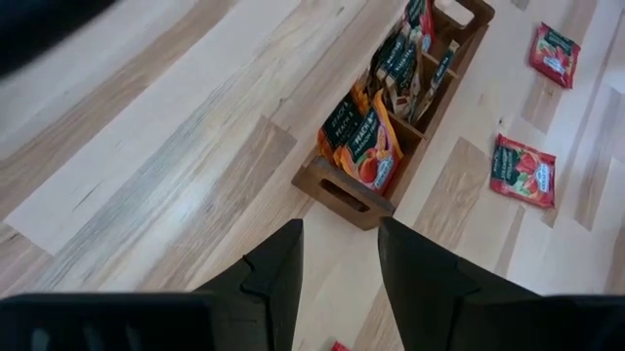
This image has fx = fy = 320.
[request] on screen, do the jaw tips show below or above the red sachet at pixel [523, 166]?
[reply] below
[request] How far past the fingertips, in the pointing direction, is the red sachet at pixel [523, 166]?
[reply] approx. 22.3 centimeters
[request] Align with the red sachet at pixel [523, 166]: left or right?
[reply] right
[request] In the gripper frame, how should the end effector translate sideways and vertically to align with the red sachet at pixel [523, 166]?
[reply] 21.2 centimeters to the right; 4.7 centimeters down
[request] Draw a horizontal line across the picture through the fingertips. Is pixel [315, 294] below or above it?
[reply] below
